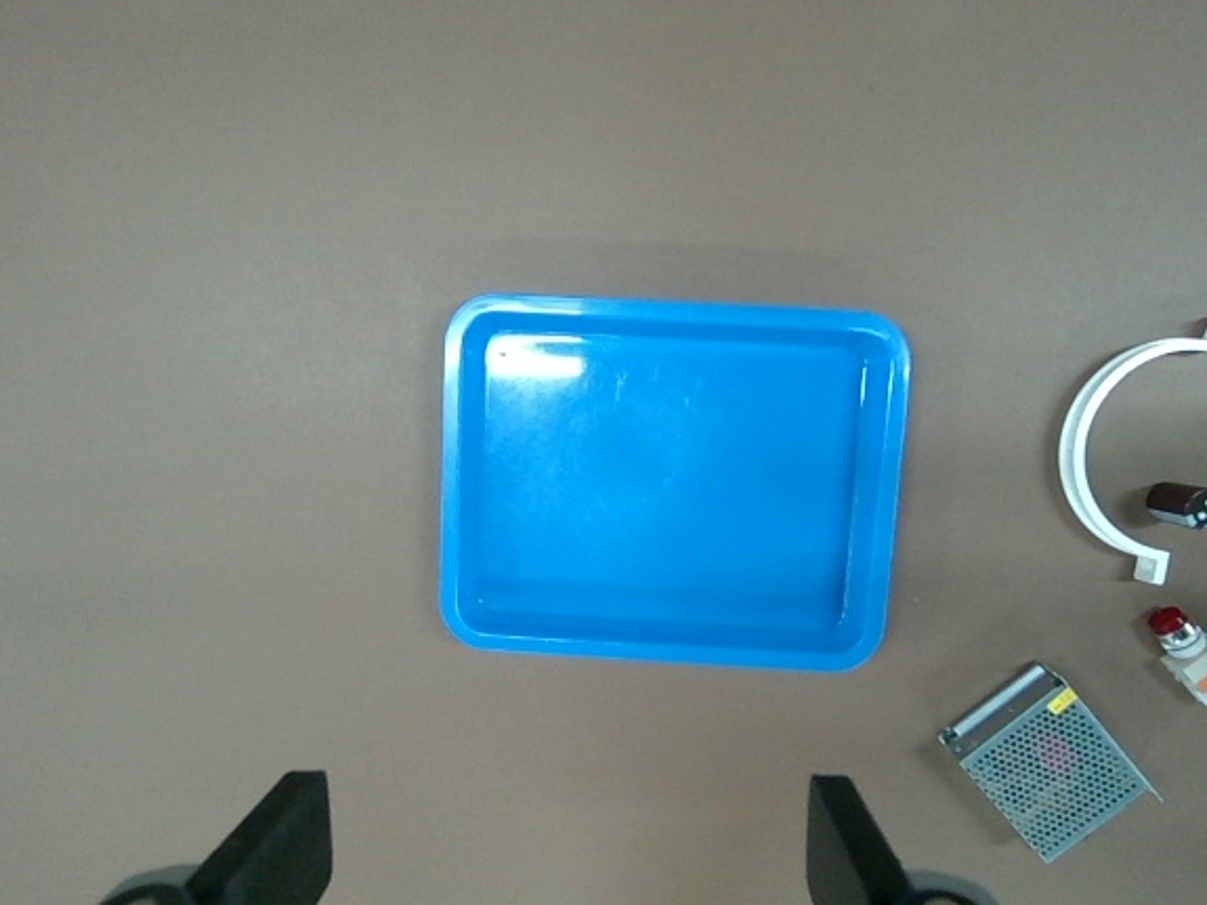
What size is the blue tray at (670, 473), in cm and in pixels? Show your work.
Actual size ≈ 33.6 cm
Opposite edges: (443, 469), (898, 493)
Apparent size = √((898 − 443)² + (493 − 469)²) = 456 px
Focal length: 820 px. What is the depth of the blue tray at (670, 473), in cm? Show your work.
Distance from the camera = focal length × actual size ÷ apparent size = 820 × 33.6 ÷ 456 = 60.4 cm
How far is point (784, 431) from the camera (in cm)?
61.5
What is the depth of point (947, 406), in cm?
60.8
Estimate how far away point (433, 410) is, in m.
0.621
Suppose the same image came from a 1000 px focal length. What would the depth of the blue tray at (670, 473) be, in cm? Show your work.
Distance from the camera = focal length × actual size ÷ apparent size = 1000 × 33.6 ÷ 456 = 73.7 cm
